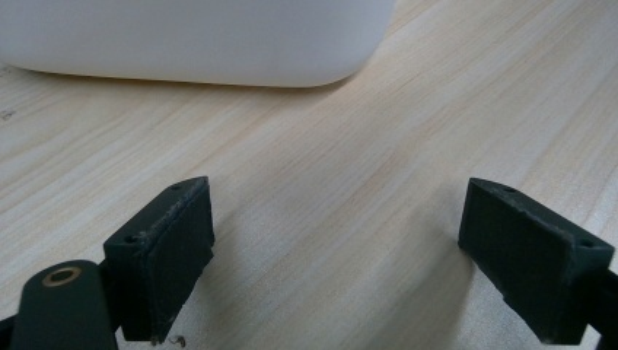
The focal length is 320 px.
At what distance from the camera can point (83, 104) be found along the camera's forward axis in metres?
0.138

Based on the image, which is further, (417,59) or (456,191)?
(417,59)

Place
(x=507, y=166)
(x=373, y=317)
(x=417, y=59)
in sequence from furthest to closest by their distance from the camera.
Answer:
1. (x=417, y=59)
2. (x=507, y=166)
3. (x=373, y=317)

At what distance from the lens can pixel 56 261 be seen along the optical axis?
0.360ft

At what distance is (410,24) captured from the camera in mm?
159

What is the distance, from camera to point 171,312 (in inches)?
2.77

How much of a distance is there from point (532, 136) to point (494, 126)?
0.015 m

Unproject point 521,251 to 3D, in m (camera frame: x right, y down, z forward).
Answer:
(0.044, 0.016, 0.066)

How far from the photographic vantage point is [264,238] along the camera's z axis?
0.369 feet

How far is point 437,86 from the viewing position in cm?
14.2

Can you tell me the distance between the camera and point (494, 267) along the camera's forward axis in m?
0.074

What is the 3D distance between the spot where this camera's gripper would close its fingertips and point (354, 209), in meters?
0.009

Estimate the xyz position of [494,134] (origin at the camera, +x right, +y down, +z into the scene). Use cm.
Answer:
(7.7, -1.7, 13.0)

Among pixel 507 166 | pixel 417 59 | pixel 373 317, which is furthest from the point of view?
pixel 417 59

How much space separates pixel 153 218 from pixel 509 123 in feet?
0.454

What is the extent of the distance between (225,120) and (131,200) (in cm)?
4.8

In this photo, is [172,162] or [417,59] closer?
[172,162]

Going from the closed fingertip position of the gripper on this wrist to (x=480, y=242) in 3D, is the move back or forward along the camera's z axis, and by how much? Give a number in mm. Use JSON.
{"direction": "back", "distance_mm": 35}

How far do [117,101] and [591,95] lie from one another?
0.689 ft

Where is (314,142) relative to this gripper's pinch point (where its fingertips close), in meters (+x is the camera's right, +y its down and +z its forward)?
(-0.008, -0.021, 0.016)

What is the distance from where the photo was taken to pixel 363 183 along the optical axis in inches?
4.78

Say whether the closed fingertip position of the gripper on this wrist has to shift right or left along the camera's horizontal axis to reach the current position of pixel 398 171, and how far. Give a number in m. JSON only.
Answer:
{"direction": "right", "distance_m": 0.025}

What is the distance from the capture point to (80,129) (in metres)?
0.133

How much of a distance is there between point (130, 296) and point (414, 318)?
82 millimetres

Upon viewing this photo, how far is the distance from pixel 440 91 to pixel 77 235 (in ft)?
0.513

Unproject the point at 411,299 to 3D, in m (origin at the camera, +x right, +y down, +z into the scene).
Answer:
(0.034, 0.041, 0.103)
